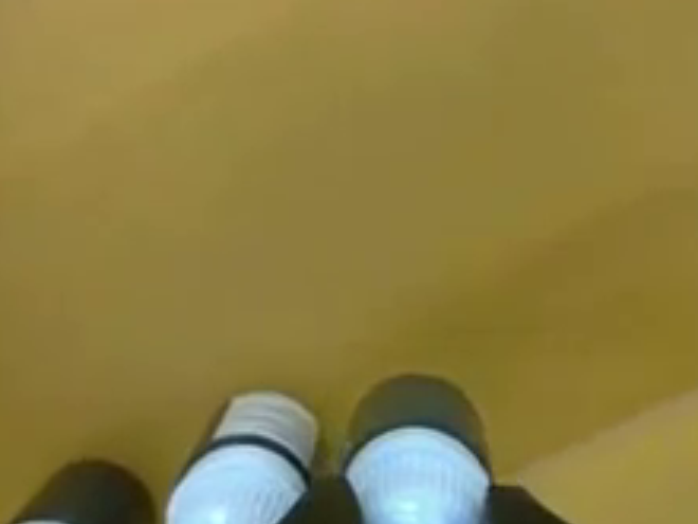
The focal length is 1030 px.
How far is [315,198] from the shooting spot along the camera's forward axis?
0.151 metres

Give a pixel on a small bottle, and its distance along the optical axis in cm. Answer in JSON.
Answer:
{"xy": [414, 487], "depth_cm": 9.9}

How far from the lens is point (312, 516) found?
0.309 ft

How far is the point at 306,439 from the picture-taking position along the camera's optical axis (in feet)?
0.470

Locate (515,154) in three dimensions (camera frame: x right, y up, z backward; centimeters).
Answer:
(2.4, 1.5, -14.9)

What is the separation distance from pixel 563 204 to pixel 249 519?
6.6 cm

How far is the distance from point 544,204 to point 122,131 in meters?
0.062

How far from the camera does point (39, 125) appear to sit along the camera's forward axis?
0.151 metres

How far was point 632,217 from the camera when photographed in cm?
14.9

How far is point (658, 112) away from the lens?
0.147m

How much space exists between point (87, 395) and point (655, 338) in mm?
86

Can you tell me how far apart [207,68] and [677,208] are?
0.229 feet

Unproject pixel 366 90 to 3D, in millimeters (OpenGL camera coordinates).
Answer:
(2, 24, -149)

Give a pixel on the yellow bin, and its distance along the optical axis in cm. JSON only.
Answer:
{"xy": [372, 160], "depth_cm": 15.0}

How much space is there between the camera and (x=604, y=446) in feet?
0.503

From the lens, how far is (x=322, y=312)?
15.3 cm
